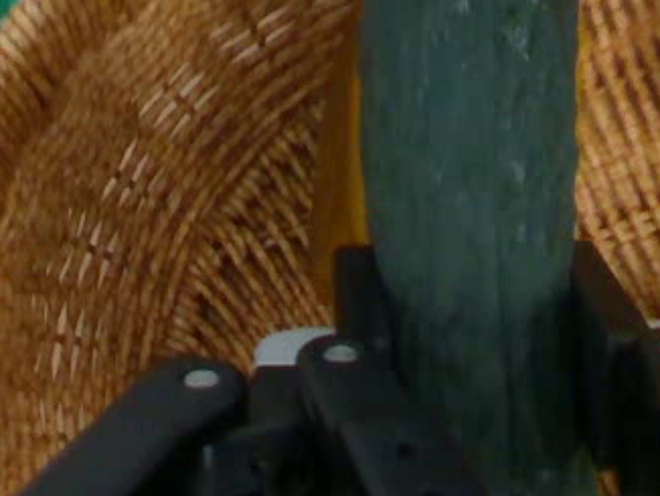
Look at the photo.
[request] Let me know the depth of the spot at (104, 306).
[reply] 285 mm
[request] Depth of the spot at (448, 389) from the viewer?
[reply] 173 mm
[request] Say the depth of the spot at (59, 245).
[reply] 272 mm
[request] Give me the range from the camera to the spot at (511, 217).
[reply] 171 mm
